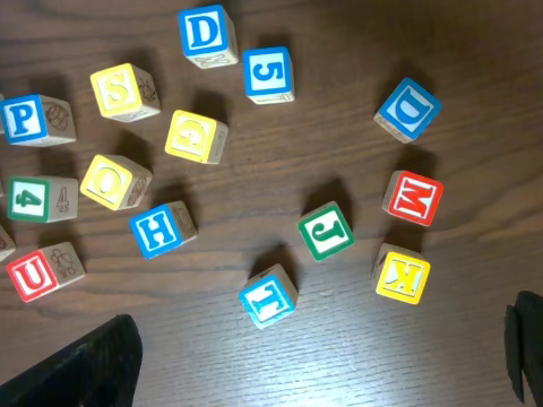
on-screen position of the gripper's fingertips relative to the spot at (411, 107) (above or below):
below
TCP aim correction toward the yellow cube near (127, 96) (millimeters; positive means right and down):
-126, -33
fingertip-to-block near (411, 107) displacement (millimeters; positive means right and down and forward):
62, -28, 170
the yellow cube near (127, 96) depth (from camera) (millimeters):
246
